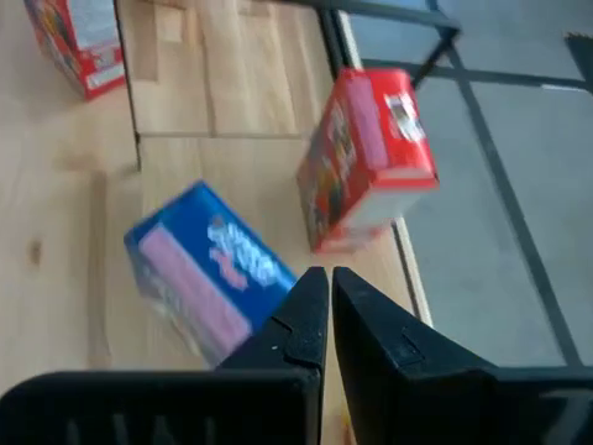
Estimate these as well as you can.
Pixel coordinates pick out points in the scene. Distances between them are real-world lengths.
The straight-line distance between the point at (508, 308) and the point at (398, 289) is 1.26 m.
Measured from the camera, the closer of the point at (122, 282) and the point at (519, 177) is the point at (122, 282).
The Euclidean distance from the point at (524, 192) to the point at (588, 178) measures 0.40 m.
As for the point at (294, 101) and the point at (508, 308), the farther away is the point at (508, 308).
